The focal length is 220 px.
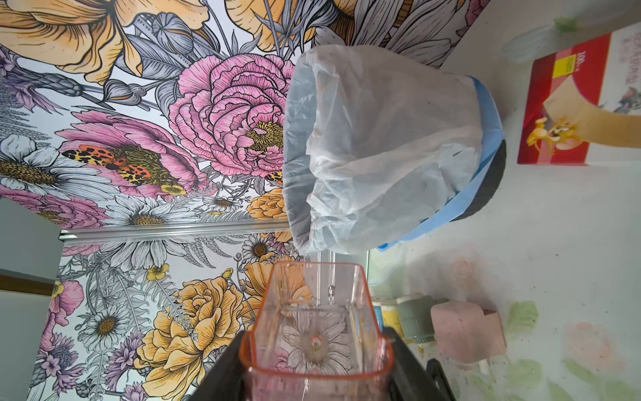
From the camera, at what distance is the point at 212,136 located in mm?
492

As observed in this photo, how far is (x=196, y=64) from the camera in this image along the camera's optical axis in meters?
0.35

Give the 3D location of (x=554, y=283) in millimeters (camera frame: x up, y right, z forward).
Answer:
(-82, 285, 265)

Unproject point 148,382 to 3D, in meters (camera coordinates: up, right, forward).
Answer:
(-0.485, -0.502, 0.675)

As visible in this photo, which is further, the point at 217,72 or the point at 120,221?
the point at 120,221

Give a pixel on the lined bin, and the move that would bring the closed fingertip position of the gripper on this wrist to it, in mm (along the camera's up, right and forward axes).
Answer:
(382, 139), offset (111, 62, 112)

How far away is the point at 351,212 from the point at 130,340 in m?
0.87

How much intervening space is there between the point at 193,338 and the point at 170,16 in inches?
31.58

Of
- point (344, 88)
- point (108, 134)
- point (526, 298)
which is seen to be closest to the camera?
point (344, 88)

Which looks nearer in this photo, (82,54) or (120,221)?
(82,54)

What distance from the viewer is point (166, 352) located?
28.00 inches

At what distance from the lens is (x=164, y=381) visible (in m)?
0.68

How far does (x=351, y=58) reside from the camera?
0.22 meters

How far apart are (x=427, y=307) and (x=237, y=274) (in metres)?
0.67

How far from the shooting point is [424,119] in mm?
218

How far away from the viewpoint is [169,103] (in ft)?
1.34

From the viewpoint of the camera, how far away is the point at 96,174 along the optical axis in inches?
21.64

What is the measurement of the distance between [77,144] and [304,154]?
0.48 meters
